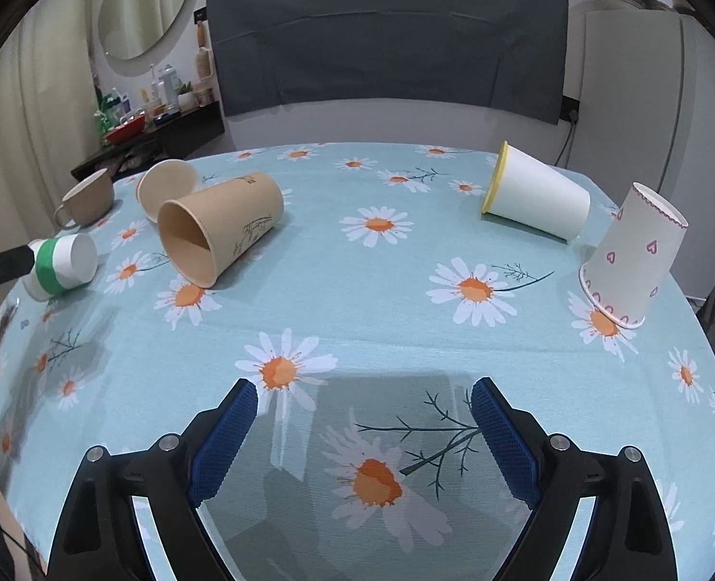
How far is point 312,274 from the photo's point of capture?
202mm

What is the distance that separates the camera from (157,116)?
772 mm

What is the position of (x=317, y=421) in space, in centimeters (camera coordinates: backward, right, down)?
(-12.8, -1.9, 6.2)

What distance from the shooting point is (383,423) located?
0.415ft

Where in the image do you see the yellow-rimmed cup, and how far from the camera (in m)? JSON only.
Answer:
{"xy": [534, 199], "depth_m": 0.204}

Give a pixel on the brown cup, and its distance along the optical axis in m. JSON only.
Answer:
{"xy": [218, 228], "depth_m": 0.174}

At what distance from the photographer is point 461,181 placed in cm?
31.2

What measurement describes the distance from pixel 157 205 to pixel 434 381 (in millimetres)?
314

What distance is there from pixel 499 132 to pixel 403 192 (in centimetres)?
76.7

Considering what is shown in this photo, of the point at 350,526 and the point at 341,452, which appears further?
the point at 341,452

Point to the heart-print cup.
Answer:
[635,261]

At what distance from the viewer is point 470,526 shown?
0.285 feet

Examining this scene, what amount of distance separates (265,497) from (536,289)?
0.685ft

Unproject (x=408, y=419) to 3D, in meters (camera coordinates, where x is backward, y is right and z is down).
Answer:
(-0.127, 0.024, 0.060)

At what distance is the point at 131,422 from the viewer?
0.121 m

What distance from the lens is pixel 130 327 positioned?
0.174 m

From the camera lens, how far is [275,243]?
0.233m

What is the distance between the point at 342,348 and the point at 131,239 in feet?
0.972

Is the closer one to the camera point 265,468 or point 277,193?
point 265,468

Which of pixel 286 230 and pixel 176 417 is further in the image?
pixel 286 230
